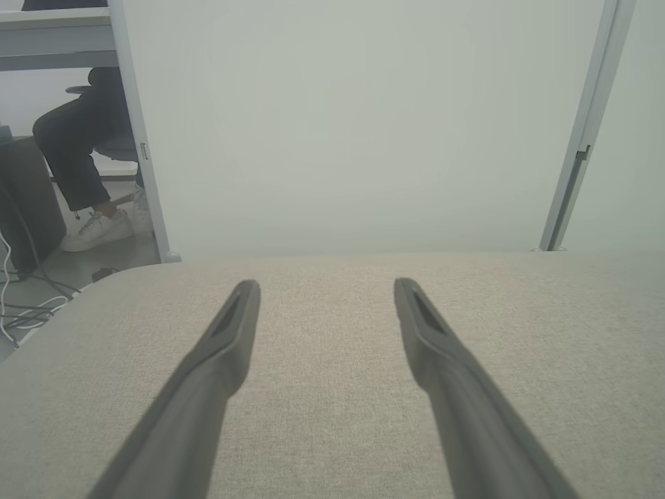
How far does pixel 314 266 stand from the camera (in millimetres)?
500

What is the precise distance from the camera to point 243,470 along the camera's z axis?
0.22m

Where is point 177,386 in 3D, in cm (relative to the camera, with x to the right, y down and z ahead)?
(-3.1, 2.8, 6.6)

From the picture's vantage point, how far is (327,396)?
280mm

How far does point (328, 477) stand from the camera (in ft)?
0.72

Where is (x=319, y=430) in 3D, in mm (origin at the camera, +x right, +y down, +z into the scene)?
(-9, 138, 251)

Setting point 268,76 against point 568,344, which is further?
point 268,76

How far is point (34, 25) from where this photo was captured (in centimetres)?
68.5

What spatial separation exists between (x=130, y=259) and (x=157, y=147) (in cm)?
108.4

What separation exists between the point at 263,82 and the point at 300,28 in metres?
0.12

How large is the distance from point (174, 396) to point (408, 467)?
0.22m

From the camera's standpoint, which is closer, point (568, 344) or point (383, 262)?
point (568, 344)

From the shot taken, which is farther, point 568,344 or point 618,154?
point 618,154

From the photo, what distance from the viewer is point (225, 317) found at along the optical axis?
0.284ft

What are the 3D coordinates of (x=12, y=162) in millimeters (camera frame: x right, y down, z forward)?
(-1101, -301, 1135)

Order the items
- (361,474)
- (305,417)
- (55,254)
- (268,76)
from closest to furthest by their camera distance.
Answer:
(361,474), (305,417), (268,76), (55,254)

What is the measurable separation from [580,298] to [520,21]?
61.2 cm

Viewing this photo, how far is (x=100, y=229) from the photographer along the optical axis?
1665 millimetres

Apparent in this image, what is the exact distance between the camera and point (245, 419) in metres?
0.26

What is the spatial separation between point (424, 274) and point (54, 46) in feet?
3.33

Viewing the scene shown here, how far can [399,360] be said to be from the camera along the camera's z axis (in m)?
0.32

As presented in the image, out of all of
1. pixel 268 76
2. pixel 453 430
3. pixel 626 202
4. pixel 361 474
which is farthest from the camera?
pixel 626 202

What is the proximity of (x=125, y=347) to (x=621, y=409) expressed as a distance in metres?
0.46
